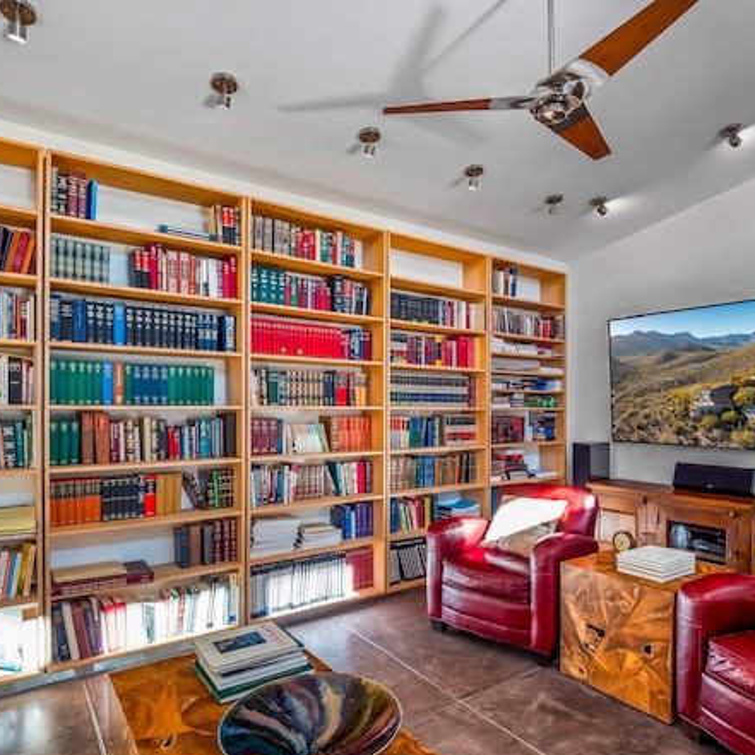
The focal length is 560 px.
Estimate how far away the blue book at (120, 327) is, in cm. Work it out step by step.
Edge pixels: (119, 303), (119, 345)
Real span ≈ 21.7 cm
Span in pixels = 345 - 303 = 42 px
Depth = focal length · real span / span in pixels = 560 · 21.7 / 42 = 289.3 cm
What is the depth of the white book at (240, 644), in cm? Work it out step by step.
Edge pixels: (197, 658), (291, 635)
Real span ≈ 34.2 cm
Span in pixels = √((291 - 197)² + (658 - 635)²) = 97 px
Depth = focal length · real span / span in pixels = 560 · 34.2 / 97 = 197.4 cm
